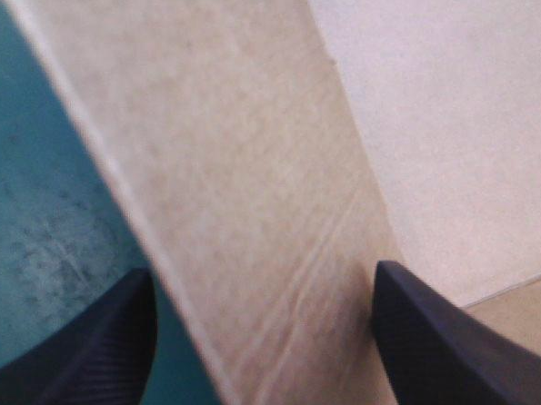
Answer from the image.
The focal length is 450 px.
Query: What's the depth to the surface at <496, 140>, in inches? Tell me briefly.
Result: 6.8 inches, roughly.
Query: What depth does the camera see the surface at <6, 217> at, in inches? Tell me briefly.
Result: 6.6 inches or so.
Query: Which one is closer to the lens, the surface at <45, 137> or the surface at <461, 320>, in this image? Answer in a sentence.
Result: The surface at <461, 320> is in front.
Query: From the surface at <461, 320>, how far is the surface at <6, 217>, in inches? Tell me briefly.
Result: Looks like 6.2 inches.
Query: The surface at <161, 379> — depth, in inches? Tell me briefly.
Result: 7.3 inches, roughly.
Query: Give the 3D distance separating the surface at <161, 379> and the surface at <45, 137>. (Unit: inches) Tell me briefly.
Result: Somewhere around 4.1 inches.
